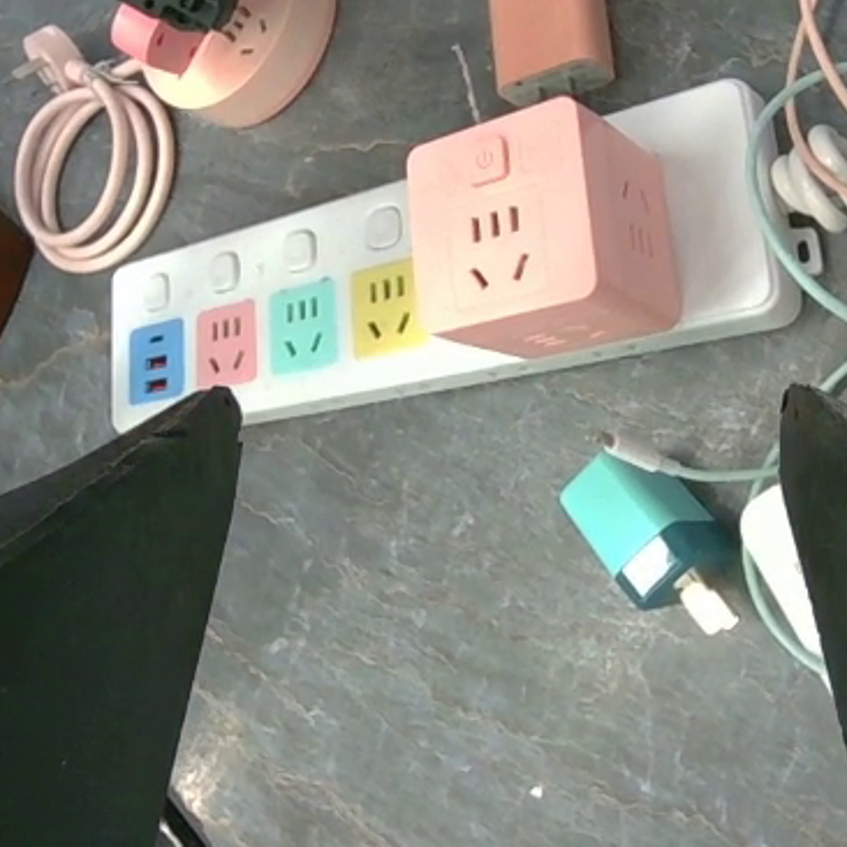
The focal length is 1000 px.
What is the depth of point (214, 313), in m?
0.419
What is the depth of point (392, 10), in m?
0.439
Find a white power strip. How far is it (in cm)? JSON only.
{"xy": [271, 313], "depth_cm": 40.2}
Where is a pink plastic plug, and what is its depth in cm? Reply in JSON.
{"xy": [544, 267], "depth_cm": 27.3}
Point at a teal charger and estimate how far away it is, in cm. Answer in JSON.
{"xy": [653, 535], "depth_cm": 29.4}
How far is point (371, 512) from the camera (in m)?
0.397
